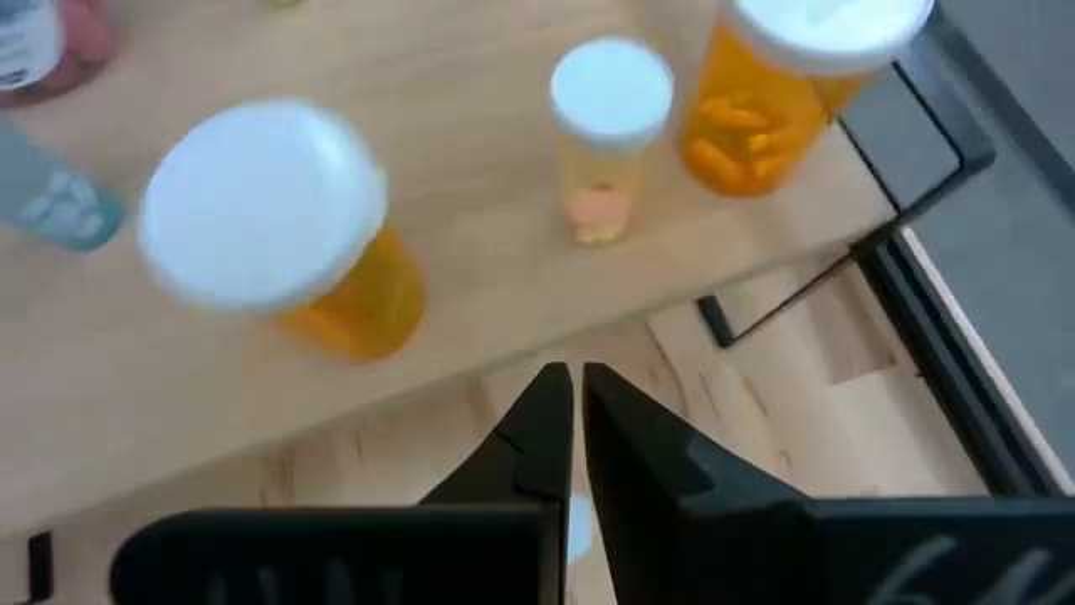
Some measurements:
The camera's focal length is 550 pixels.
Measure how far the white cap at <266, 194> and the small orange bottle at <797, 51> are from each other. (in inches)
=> 4 inches
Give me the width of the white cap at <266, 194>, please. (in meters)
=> 0.05 meters
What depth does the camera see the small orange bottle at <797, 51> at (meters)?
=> 0.12 meters
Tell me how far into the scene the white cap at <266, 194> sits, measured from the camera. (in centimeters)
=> 11 centimeters
